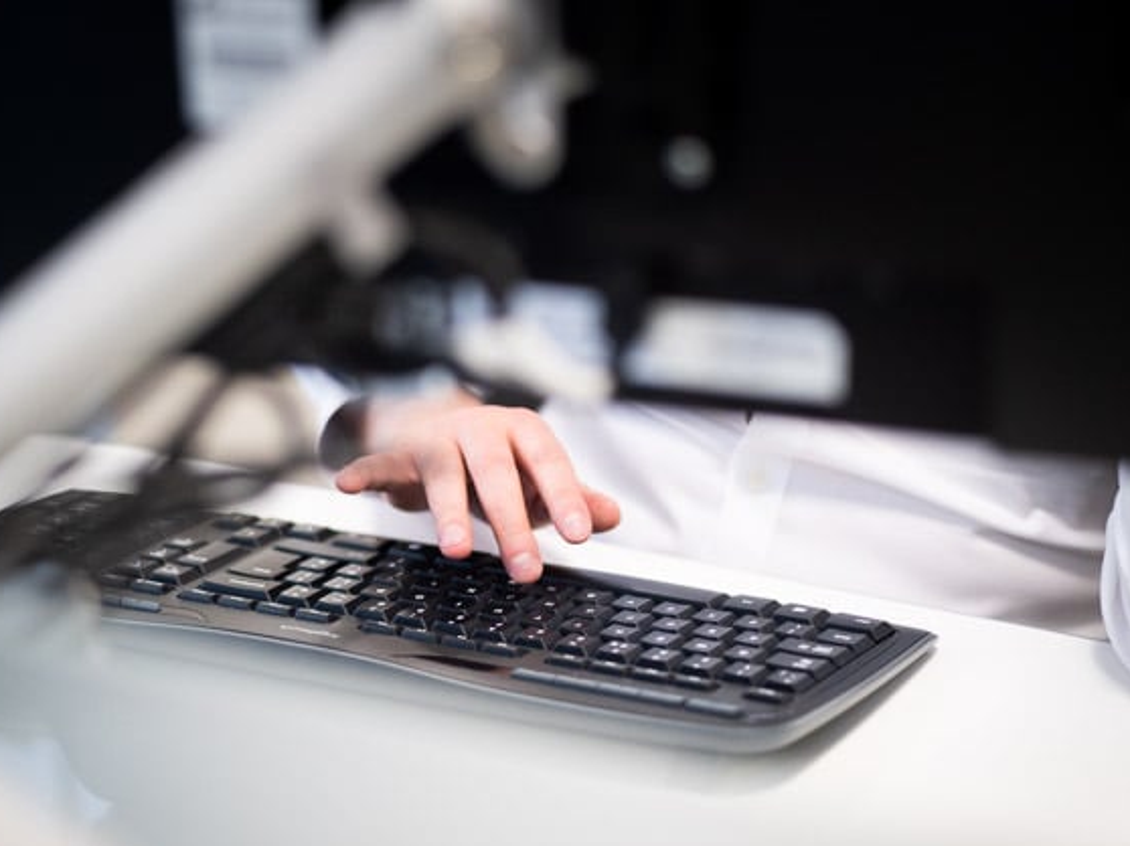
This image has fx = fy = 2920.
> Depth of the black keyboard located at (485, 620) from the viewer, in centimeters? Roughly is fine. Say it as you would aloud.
One hundred forty-one centimetres.
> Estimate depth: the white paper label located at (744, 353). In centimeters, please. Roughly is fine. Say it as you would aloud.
Ninety-eight centimetres.
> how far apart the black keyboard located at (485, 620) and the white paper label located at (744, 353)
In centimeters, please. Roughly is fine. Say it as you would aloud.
Forty-five centimetres.
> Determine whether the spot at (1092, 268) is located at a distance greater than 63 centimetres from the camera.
Yes.
